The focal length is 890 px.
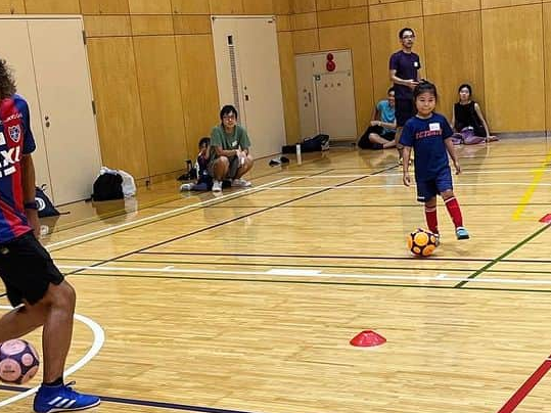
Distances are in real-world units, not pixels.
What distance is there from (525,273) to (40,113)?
8.83m

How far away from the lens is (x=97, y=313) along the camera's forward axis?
6.76 m

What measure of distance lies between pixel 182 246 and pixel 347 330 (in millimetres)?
3830

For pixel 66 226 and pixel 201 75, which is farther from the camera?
pixel 201 75

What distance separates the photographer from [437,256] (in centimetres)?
759

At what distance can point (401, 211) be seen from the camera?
10.0 m

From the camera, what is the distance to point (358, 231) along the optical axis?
9.09 metres

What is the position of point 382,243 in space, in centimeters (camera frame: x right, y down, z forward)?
(102, 35, 835)

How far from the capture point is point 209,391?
4808 millimetres

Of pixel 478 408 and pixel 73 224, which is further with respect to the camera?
pixel 73 224

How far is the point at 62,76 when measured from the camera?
13.8 metres

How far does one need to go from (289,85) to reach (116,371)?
560 inches

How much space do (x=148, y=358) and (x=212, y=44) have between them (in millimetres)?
11872

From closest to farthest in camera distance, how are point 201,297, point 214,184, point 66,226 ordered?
1. point 201,297
2. point 66,226
3. point 214,184

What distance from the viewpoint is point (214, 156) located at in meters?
13.5

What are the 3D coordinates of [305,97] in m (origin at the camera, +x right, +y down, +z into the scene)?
(0.64, -2.33, 19.15)

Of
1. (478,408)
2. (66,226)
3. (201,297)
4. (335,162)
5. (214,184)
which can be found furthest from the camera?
(335,162)

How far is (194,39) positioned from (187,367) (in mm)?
11782

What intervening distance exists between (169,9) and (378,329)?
11.4m

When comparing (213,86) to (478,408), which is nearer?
(478,408)

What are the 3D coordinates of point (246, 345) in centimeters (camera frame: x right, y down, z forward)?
(-18, 88, 559)

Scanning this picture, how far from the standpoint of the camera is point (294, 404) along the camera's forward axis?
4.47 m

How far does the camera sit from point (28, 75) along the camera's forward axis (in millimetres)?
13192
